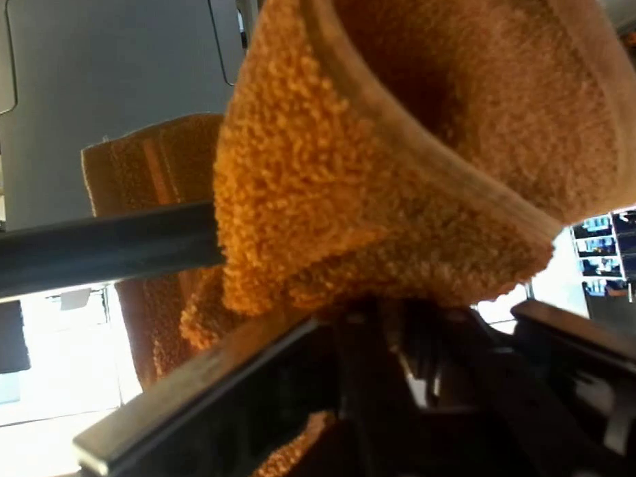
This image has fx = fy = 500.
Out of the surface at (498, 370) and the surface at (413, 465), which one is the farther away?
=> surface at (498, 370)
If I drew a straight line from the surface at (76, 322) to the surface at (498, 370), how long would it be, in meters? A rough figure will do. Leave out the unit.
=> 4.52
How far does the camera sit from the surface at (59, 240), in meters? A rough figure will do. Leave out the unit.
=> 0.16
